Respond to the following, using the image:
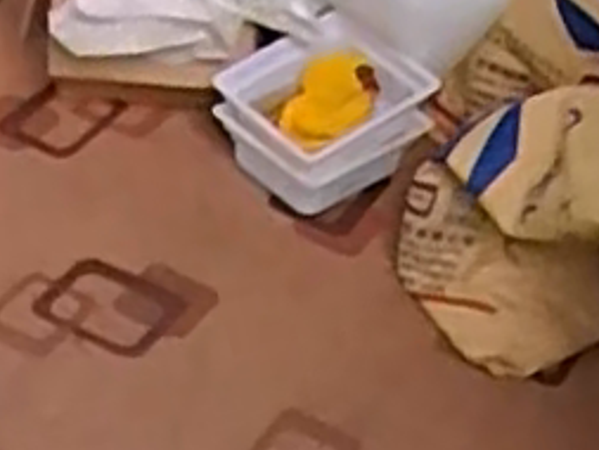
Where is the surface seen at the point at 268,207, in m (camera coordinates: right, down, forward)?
(-0.046, -0.026, 2.125)

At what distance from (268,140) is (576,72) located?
0.451 metres

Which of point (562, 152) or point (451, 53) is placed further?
point (451, 53)

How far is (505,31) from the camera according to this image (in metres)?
2.070

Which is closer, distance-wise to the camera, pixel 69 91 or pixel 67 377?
pixel 67 377

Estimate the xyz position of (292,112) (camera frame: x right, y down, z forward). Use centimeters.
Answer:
(-1.1, -16.3, 210.2)

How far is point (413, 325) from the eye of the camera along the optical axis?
197.9 centimetres

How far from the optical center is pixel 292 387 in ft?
6.133

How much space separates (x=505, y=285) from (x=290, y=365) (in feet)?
1.042

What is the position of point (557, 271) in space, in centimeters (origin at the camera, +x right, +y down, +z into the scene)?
(35.0, 6.3, 195.0)

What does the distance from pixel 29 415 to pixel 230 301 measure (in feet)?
1.124

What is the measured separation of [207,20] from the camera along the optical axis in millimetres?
2054

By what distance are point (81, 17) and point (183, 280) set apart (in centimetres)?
40.5

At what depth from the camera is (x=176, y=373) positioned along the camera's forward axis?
6.215 feet

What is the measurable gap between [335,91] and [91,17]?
36.5cm

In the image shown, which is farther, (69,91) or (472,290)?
(69,91)

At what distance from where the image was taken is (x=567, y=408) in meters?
1.903

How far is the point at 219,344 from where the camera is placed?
1926mm

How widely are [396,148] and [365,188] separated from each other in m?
0.075

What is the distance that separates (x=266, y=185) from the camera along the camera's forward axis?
6.913 feet

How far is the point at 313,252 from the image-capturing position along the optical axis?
2082 millimetres
